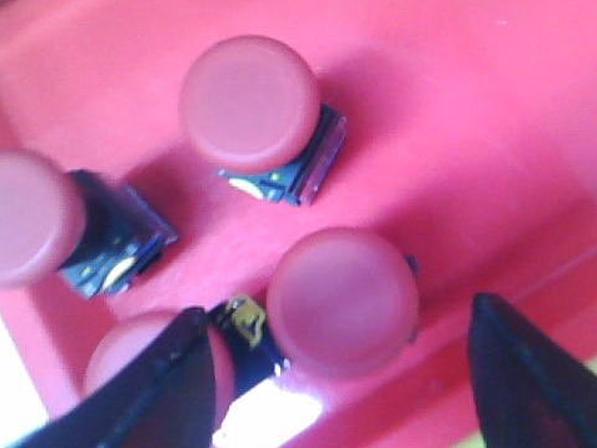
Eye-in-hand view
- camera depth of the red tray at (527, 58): 22.7 cm
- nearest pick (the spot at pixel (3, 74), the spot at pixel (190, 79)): The spot at pixel (190, 79)
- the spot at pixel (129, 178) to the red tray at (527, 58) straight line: 16.1 cm
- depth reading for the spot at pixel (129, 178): 24.8 cm
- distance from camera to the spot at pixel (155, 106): 24.9 cm
